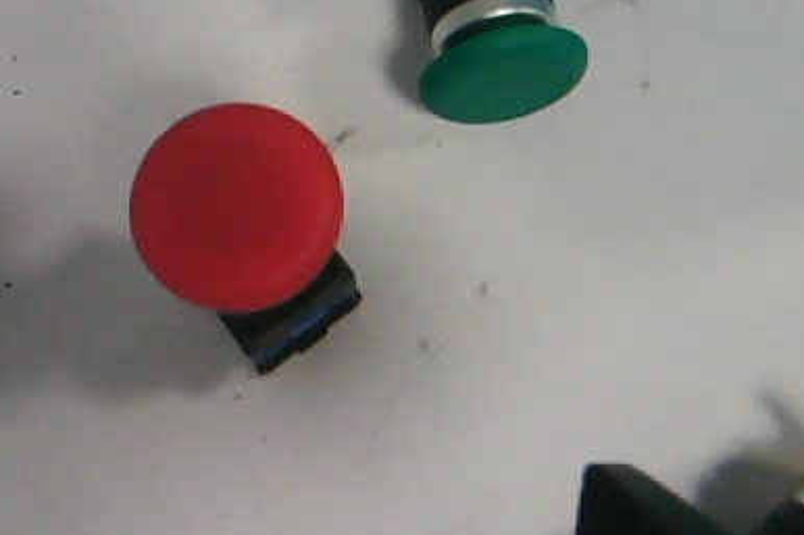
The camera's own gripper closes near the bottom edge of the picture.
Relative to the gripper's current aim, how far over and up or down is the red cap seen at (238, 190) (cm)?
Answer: 1.0 cm to the left, 1.4 cm up.
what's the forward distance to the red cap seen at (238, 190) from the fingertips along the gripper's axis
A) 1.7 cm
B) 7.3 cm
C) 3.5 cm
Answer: B
